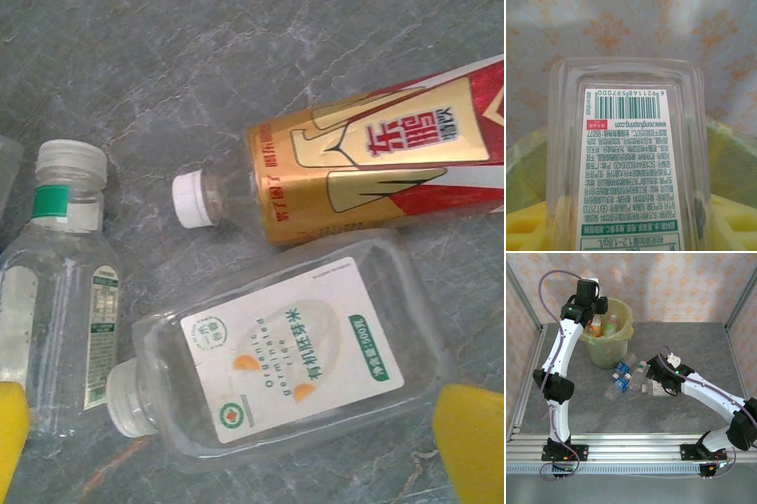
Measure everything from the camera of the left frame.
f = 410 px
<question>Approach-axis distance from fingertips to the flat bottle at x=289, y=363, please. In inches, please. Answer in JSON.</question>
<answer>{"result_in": 3.0}</answer>
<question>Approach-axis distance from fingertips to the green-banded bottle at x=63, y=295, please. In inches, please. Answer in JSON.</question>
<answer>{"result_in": 4.3}</answer>
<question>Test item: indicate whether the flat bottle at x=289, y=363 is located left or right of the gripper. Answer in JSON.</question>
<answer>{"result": "right"}</answer>
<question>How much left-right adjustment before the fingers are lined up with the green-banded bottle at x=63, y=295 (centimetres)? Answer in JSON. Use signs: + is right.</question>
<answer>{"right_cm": -8.6}</answer>
